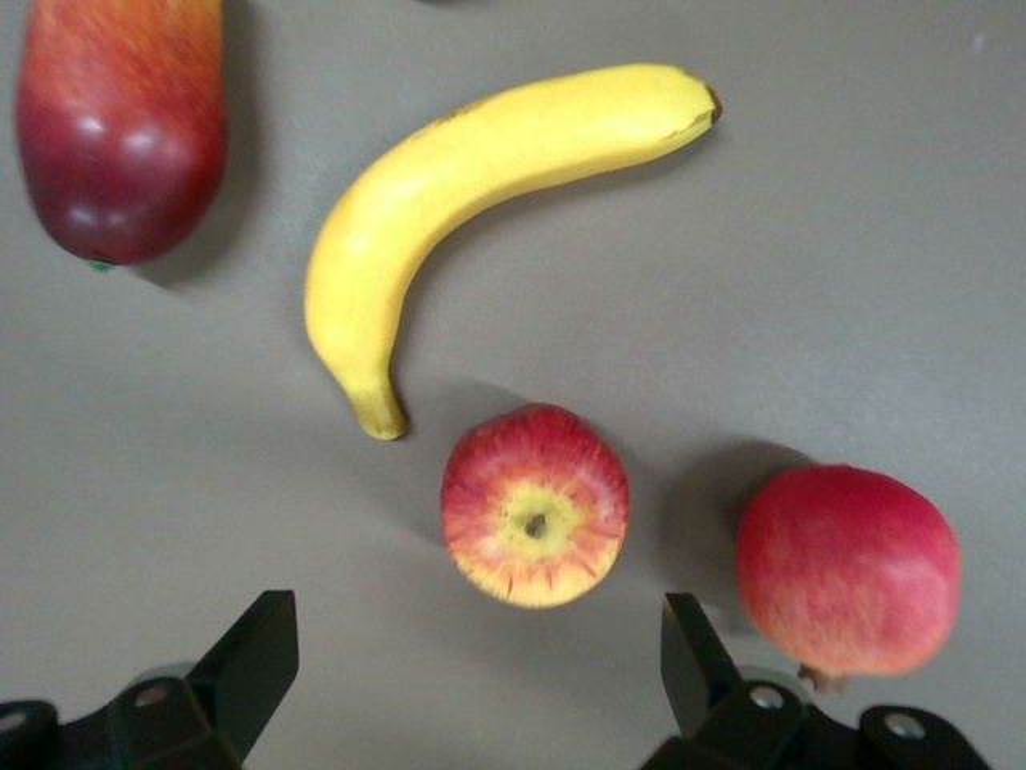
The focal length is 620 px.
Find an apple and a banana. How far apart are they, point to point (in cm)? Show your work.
Apple: pixel (536, 501), depth ≈ 21.2 cm
Banana: pixel (550, 132), depth ≈ 22.4 cm
Difference across the image ≈ 13.1 cm
Depth difference = 22.4 - 21.2 = 1.2 cm
Total distance = sqrt(difference across the image^2 + depth difference^2) = sqrt(13.1^2 + 1.2^2) = 13.2 cm
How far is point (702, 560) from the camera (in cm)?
27.7
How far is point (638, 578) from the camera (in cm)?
27.7
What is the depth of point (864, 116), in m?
0.261
